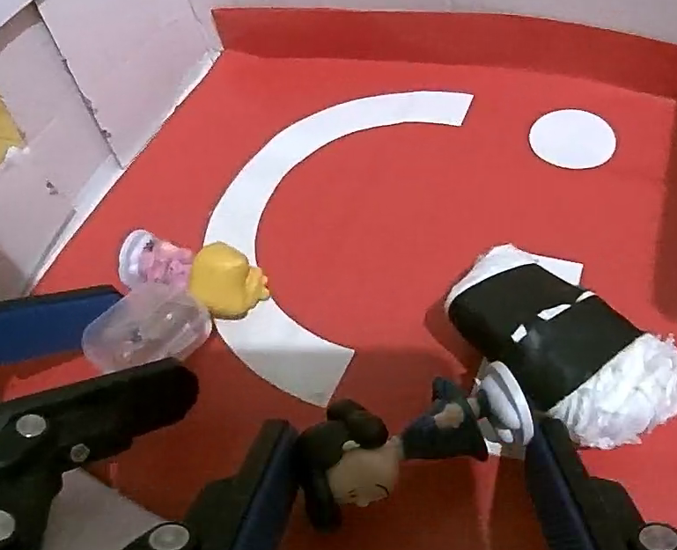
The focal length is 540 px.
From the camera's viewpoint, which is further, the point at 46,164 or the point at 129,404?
the point at 46,164

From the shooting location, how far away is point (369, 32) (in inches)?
8.53

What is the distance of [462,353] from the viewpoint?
141 mm

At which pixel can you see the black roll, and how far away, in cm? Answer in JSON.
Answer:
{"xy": [555, 341], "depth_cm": 11.1}

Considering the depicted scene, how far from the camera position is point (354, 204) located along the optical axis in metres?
0.182

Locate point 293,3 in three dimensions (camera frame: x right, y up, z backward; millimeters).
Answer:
(-23, 122, -224)

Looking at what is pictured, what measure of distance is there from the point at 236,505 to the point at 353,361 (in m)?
0.069

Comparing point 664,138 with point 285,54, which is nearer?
point 664,138

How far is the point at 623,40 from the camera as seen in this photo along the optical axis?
16.7 cm

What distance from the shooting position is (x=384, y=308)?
6.11 inches

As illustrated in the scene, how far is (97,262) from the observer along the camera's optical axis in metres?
0.195

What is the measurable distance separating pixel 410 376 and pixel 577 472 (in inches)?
2.40

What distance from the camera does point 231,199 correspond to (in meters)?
0.197

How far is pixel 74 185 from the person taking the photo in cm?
21.4

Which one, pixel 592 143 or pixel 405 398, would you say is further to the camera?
pixel 592 143

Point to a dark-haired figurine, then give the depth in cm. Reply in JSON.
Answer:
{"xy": [379, 464], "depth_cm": 10.6}

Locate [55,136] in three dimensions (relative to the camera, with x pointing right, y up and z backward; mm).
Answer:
(-119, 57, -200)

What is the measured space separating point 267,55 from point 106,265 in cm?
12.8

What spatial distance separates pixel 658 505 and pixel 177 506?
119 mm
